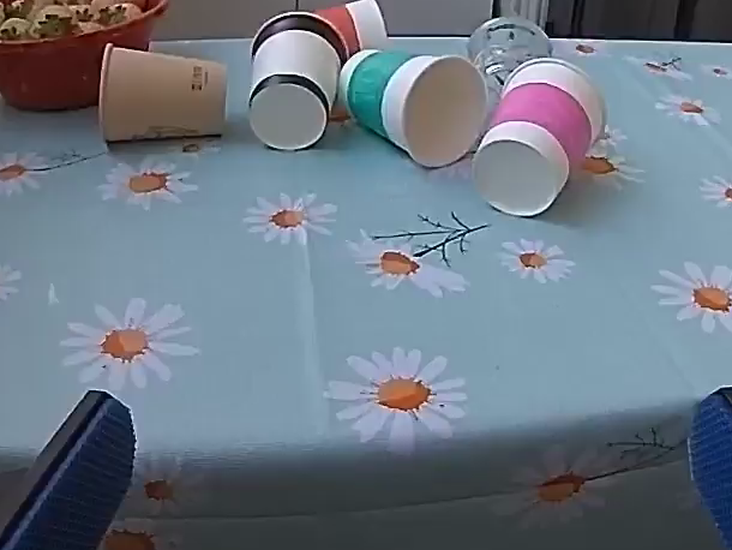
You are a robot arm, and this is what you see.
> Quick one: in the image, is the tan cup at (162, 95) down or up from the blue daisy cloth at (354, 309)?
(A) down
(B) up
B
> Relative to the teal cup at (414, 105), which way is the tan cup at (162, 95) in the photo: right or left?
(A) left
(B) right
A
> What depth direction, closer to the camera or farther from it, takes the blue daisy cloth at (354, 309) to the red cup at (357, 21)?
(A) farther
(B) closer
A
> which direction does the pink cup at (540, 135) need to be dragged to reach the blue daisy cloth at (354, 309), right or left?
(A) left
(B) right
A
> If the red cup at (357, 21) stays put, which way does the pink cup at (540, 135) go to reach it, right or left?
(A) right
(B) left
B
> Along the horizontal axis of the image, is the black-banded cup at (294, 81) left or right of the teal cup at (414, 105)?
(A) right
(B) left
B
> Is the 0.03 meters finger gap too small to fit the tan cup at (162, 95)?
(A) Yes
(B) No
A
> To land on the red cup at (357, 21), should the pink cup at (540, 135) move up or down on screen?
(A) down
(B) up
B
